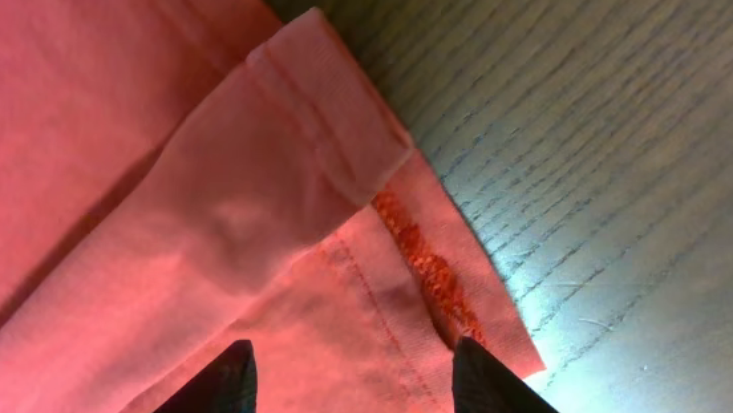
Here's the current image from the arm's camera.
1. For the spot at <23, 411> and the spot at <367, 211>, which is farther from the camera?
the spot at <23, 411>
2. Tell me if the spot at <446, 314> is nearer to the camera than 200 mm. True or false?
true
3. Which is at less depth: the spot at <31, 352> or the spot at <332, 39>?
the spot at <332, 39>
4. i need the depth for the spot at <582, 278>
approx. 123 mm
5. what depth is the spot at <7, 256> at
approx. 117 mm
